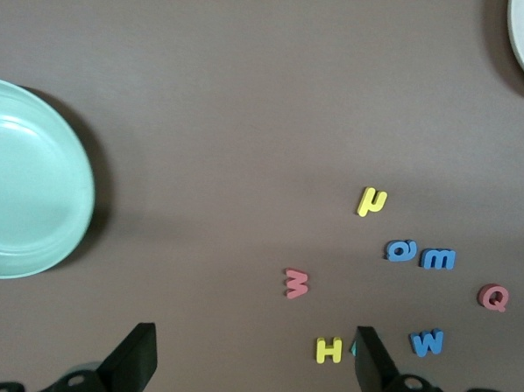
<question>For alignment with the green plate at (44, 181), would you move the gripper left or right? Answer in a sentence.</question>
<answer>With respect to the fingers, the green plate at (44, 181) is located on the left.</answer>
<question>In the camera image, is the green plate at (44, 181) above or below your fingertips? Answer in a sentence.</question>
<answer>The green plate at (44, 181) appears above the fingertips in the camera image.</answer>
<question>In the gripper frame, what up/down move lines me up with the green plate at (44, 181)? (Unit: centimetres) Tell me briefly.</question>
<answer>Move 7.9 centimetres up.</answer>
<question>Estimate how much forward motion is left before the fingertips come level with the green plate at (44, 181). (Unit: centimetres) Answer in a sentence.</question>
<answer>Along the gripper's pointing direction, the green plate at (44, 181) lies ahead of the fingertips by 19.0 centimetres.</answer>
